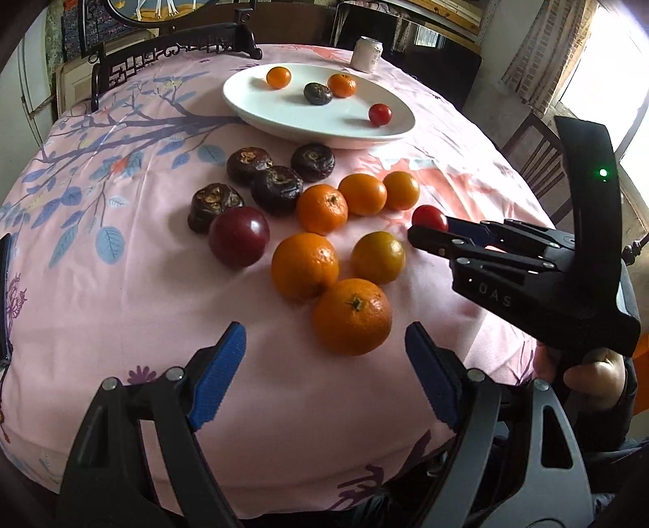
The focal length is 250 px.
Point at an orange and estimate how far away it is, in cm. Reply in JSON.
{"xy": [352, 316], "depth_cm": 12.0}
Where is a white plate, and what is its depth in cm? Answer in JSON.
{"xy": [282, 112], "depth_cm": 26.6}
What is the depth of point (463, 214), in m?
0.241
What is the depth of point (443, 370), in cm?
7.5
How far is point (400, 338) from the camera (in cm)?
15.3
